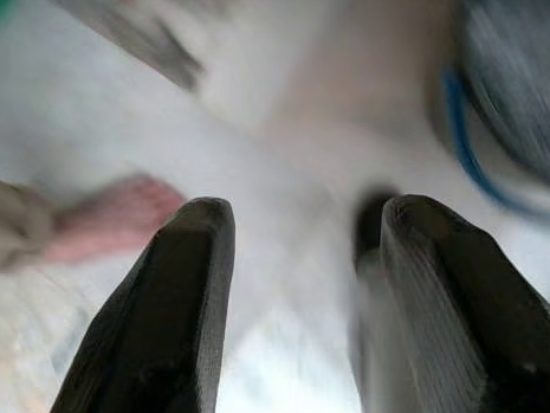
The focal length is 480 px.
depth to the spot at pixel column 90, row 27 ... 0.664 metres.
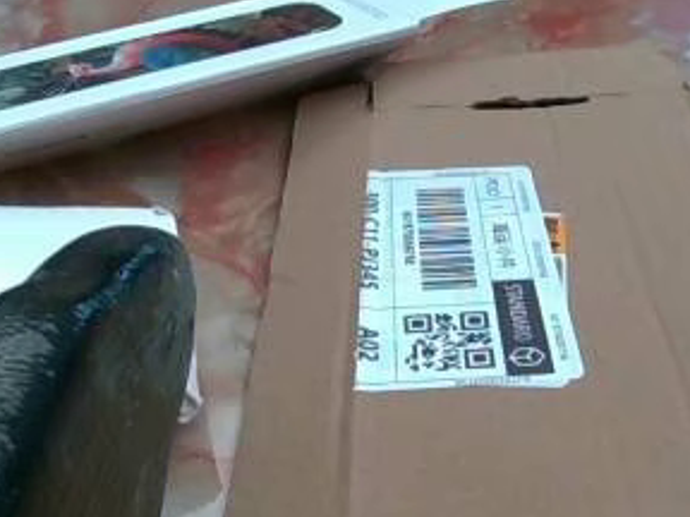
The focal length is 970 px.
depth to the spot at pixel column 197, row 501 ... 0.188 metres.
